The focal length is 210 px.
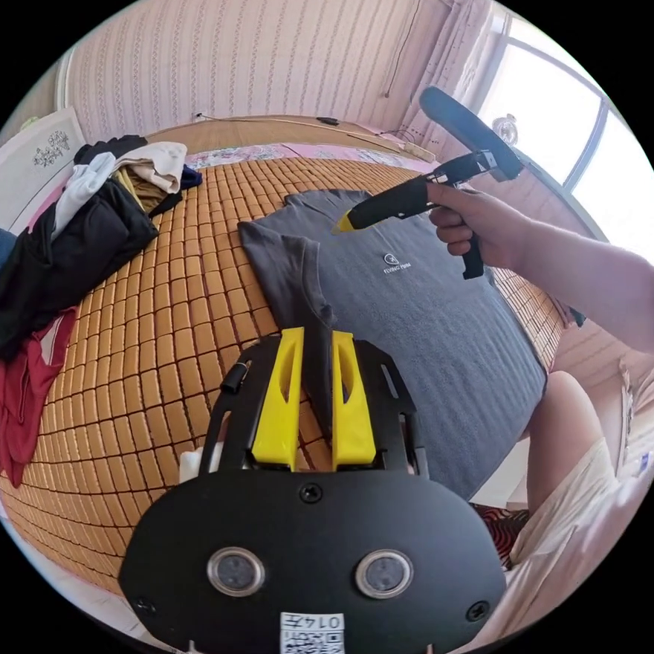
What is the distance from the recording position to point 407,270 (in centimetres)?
31.1

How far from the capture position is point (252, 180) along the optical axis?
1.228ft

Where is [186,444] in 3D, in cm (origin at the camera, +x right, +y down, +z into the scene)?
(-12.3, 10.3, 14.3)

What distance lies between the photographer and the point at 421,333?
255 mm

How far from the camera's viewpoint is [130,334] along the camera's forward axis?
0.571ft

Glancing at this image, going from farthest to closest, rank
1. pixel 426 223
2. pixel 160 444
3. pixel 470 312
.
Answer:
pixel 426 223, pixel 470 312, pixel 160 444

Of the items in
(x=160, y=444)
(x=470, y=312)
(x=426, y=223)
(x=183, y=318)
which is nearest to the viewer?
(x=160, y=444)

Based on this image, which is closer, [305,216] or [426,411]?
[426,411]

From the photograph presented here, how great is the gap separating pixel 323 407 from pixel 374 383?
0.383ft

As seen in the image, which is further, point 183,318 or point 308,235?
point 308,235

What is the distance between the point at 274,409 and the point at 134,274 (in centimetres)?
29.6

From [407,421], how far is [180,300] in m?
0.251

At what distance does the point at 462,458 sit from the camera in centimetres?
18.6

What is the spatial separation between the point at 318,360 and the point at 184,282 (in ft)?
0.619

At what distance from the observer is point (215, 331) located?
20.2cm

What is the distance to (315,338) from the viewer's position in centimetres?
21.9

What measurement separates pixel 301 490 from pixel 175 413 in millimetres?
172

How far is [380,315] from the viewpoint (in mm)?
255

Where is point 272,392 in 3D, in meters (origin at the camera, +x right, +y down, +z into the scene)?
(-0.022, 0.026, 0.080)

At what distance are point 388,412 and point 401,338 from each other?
7.25 inches

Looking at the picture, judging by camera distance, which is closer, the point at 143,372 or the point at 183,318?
the point at 143,372

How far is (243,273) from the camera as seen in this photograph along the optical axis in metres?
0.246

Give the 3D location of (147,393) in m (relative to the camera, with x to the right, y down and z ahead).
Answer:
(-0.174, 0.064, 0.152)
